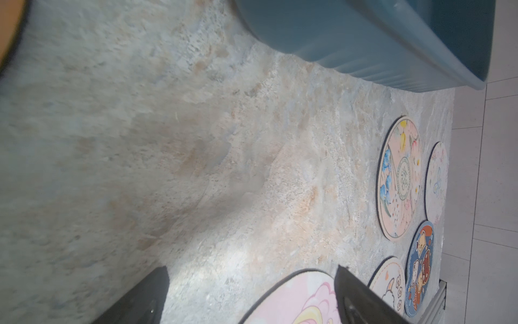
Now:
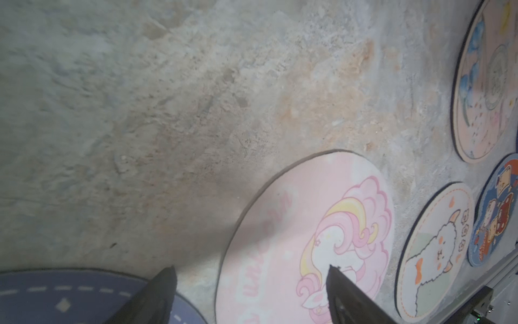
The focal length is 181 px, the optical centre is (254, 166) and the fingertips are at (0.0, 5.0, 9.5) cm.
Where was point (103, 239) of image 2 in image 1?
out of view
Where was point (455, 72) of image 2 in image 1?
[375, 184]
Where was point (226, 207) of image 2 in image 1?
out of view
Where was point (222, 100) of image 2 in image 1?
[200, 273]
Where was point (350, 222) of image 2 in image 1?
out of view
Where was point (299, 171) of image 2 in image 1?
[265, 304]
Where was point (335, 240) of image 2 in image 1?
out of view
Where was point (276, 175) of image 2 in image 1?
[247, 314]
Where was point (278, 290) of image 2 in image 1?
out of view
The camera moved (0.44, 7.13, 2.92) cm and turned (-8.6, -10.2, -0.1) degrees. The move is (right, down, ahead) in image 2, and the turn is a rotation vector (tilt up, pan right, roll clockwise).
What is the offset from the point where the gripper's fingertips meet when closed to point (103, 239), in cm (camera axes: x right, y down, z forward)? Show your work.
Same point in image 1: out of view, so can't triangulate
Depth ≈ 7.8 cm
Right of the camera ≈ -6.5 cm
Down from the camera ≈ 2.9 cm
From the fingertips = (right, down, depth) - fingertips = (-6.5, 2.9, 7.8) - (0.0, 5.0, 9.5) = (-6.5, -2.1, -1.7) cm
Would closing now pinch that exact spot? no
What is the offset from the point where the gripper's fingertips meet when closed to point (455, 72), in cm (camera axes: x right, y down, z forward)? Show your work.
Same point in image 1: (375, 184)
Lens distortion: small, but non-square pixels can throw off triangulation
Depth ≈ 16.8 cm
Right of the camera ≈ 18.7 cm
Down from the camera ≈ -8.2 cm
From the fingertips = (right, down, depth) - fingertips = (18.7, -8.2, 16.8) - (0.0, 5.0, 9.5) = (18.7, -13.2, 7.3) cm
Would closing now pinch that exact spot? no
